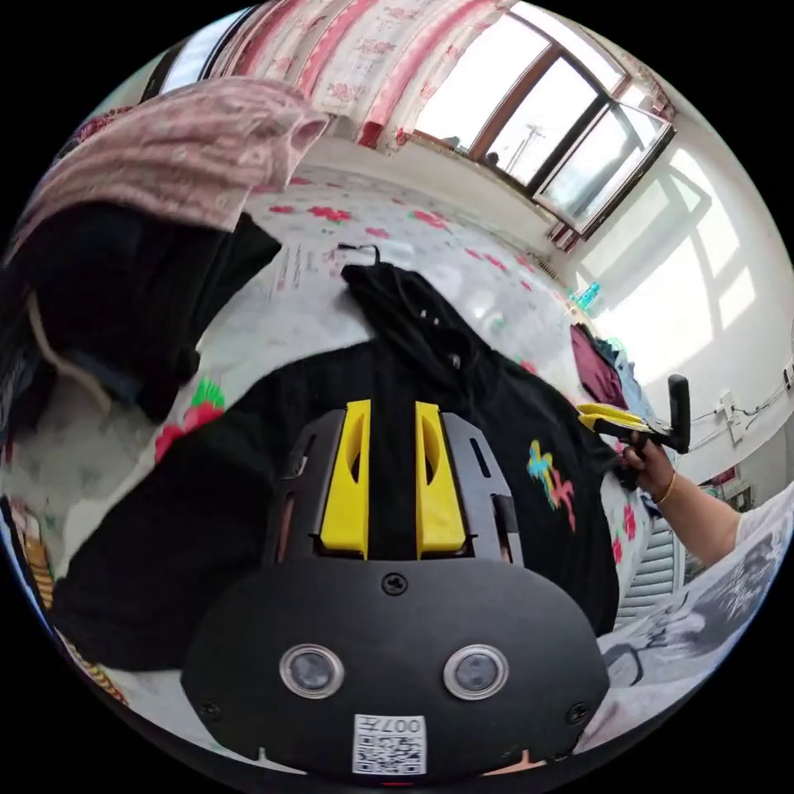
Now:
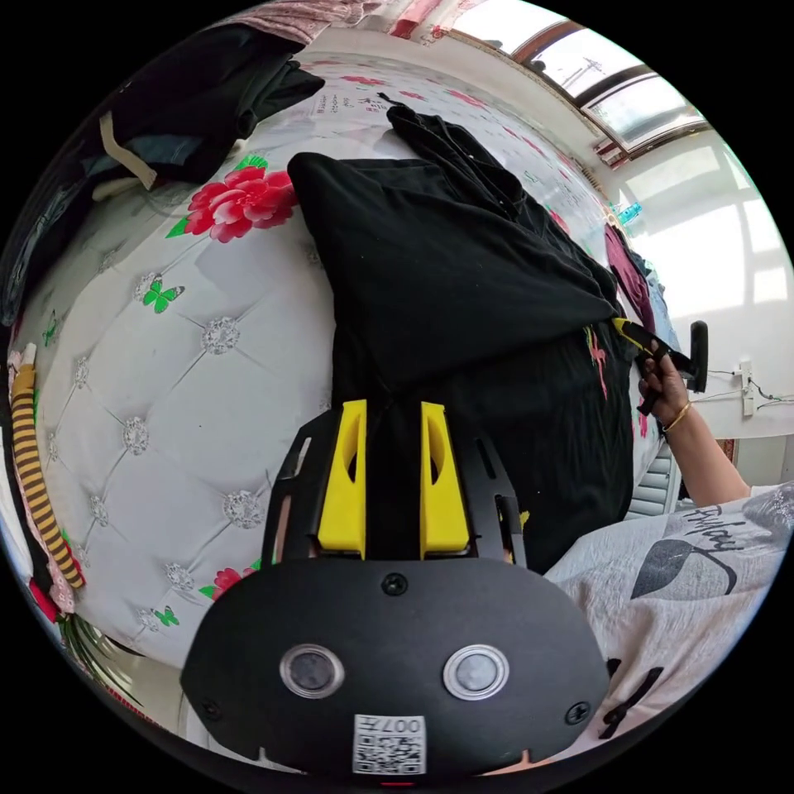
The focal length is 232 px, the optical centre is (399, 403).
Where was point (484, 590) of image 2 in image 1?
on the gripper
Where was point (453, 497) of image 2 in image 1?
moved
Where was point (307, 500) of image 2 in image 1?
on the gripper
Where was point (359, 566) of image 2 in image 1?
on the gripper
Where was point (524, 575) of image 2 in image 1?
on the gripper
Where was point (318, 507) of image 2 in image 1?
on the gripper
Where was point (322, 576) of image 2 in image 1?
on the gripper
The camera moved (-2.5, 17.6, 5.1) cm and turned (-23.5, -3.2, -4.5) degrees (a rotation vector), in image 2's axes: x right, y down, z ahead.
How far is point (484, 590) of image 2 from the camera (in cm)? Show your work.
Same point in image 1: it moves with the camera, so can't triangulate
Depth by eye ≈ 4.3 cm
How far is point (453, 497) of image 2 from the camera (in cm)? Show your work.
Same point in image 1: it moved, so can't triangulate
Depth by eye ≈ 7.3 cm
